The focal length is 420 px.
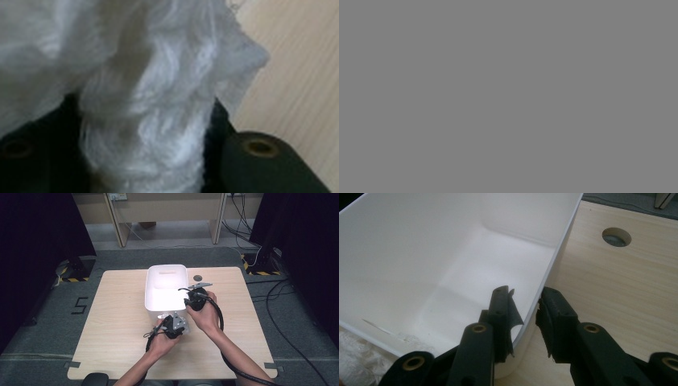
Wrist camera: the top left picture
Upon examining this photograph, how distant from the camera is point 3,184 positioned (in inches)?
2.42

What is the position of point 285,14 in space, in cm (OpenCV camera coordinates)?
(4.6, -3.4, 18.5)

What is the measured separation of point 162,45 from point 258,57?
1.24 inches

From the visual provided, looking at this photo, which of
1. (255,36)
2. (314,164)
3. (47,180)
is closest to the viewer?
(47,180)

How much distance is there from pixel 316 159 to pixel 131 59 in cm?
11.0

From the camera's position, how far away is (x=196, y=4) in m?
0.071

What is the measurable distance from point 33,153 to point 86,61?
0.73 inches

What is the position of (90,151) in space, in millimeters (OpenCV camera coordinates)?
(-14, 9, 73)

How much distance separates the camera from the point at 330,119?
16.6cm

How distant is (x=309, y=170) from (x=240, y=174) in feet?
0.035

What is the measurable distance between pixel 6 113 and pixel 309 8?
151 millimetres

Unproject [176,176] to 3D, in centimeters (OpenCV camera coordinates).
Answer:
(0.1, 1.3, 7.4)

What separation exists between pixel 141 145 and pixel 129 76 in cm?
1.2

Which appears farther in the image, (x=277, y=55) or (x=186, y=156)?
(x=277, y=55)

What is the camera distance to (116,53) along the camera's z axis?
68mm

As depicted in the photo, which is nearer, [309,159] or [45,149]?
[45,149]

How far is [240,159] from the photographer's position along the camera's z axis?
0.076 m

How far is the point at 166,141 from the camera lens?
7.3 centimetres

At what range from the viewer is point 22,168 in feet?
0.214

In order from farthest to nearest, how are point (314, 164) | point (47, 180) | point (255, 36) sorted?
point (255, 36) → point (314, 164) → point (47, 180)

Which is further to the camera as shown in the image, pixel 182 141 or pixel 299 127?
pixel 299 127

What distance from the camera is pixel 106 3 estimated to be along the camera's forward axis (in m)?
0.062

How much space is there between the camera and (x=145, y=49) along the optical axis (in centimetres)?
6.8
